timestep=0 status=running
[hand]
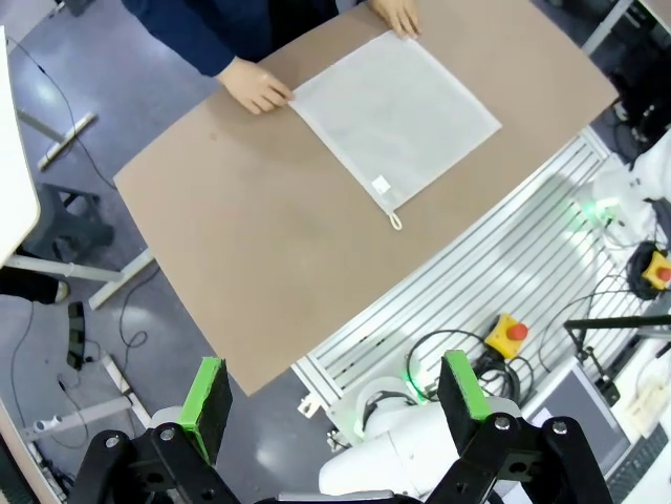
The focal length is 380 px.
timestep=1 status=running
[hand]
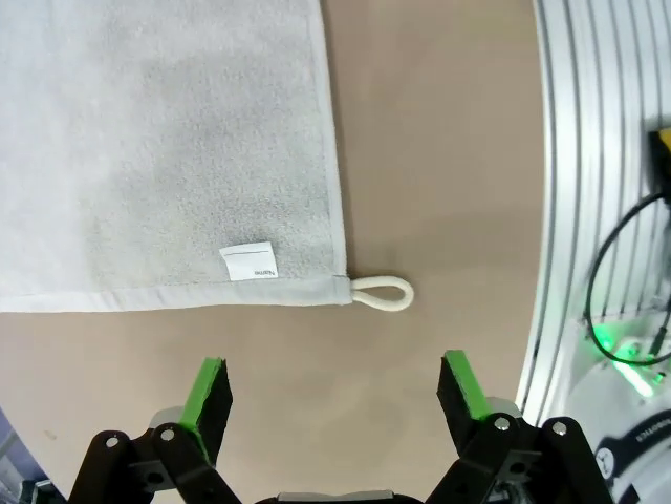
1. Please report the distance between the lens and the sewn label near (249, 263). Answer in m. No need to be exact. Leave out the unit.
0.22
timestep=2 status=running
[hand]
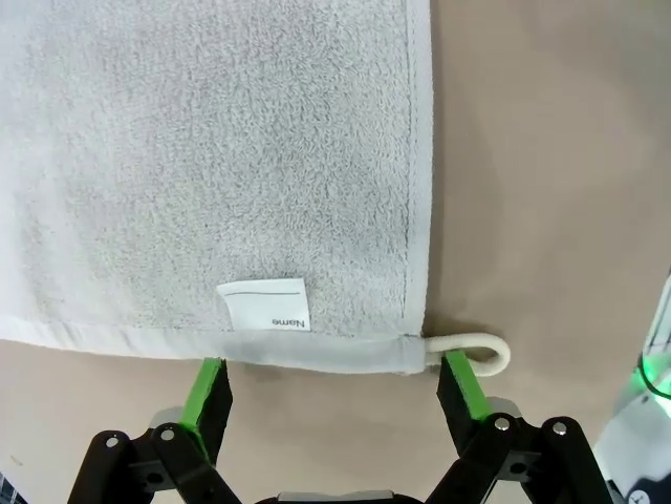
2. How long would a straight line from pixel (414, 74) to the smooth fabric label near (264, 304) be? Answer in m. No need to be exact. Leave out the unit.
0.10
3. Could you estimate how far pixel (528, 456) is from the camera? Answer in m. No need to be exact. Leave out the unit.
0.09
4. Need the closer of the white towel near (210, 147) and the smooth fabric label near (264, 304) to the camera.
white towel
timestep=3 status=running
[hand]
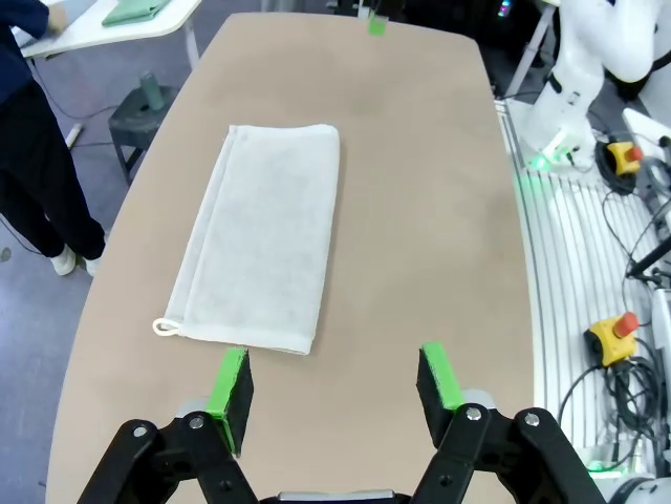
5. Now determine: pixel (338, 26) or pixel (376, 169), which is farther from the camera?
pixel (338, 26)
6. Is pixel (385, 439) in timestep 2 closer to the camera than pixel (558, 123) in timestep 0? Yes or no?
yes
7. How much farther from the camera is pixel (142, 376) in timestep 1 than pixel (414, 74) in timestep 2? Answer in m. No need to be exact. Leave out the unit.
0.17
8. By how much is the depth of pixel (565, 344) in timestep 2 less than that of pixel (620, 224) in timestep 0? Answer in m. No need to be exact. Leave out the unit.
0.66
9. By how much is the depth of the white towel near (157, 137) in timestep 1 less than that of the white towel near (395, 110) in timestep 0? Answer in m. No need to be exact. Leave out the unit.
0.58
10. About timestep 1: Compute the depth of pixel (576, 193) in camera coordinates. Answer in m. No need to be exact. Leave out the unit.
0.32
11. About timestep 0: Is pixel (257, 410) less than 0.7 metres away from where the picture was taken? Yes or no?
no
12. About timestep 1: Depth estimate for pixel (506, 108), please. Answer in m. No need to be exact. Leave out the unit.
0.18
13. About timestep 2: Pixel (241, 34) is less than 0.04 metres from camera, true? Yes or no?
no
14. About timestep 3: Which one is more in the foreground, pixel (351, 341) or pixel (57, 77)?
pixel (351, 341)
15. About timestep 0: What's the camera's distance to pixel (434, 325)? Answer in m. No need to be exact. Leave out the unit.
0.85
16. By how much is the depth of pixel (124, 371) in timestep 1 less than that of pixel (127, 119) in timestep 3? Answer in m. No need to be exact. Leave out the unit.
0.95
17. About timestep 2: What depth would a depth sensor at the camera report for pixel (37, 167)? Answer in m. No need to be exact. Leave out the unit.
0.12
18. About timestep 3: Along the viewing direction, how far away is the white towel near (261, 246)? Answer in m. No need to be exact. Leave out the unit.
0.49
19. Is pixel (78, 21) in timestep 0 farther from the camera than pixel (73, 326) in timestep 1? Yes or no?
yes
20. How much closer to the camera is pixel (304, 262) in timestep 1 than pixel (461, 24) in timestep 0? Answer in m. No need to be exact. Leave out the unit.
0.58
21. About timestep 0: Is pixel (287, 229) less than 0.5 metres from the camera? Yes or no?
no
